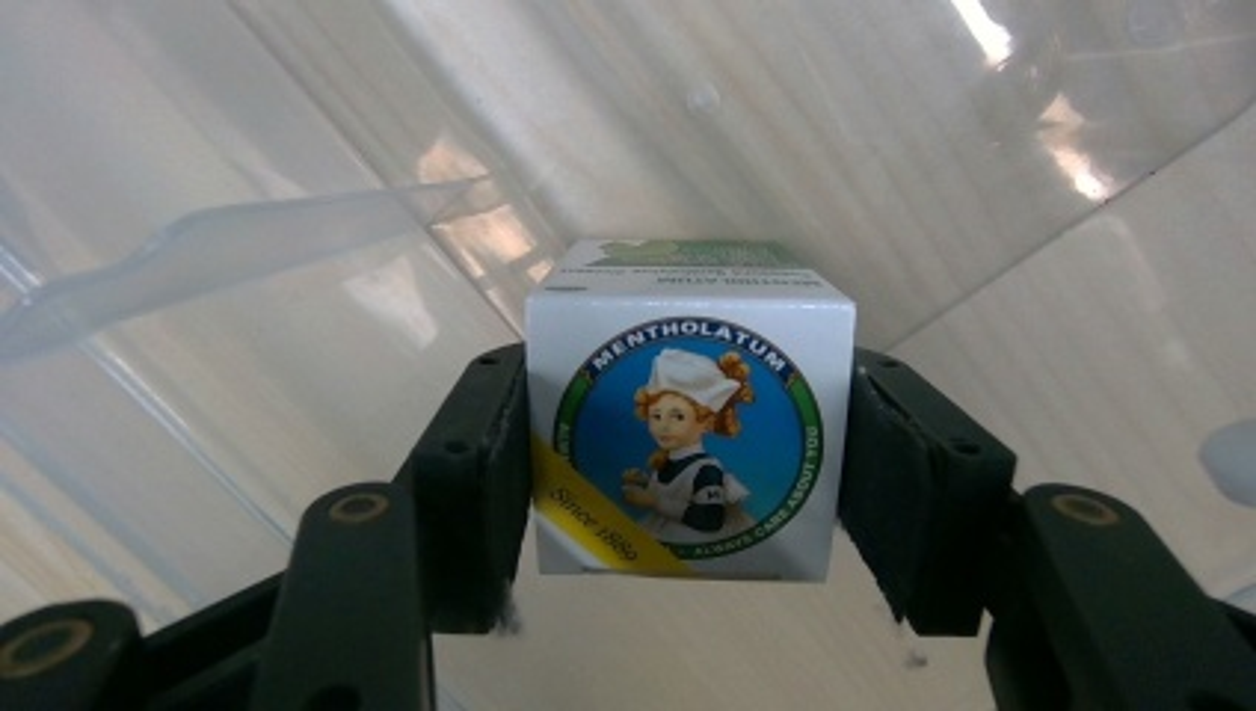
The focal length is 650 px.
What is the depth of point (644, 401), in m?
0.09
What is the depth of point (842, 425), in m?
0.09
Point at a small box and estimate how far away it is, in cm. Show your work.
Location: (691, 333)
Endpoints: (531, 403), (845, 412)
Size in pixels = sqrt((845 - 531)^2 + (412 - 403)^2) = 314 px
True size ≈ 4.2 cm
Depth = focal length * true size / size in pixels = 650 * 4.2 / 314 = 8.7 cm
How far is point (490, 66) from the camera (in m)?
0.14
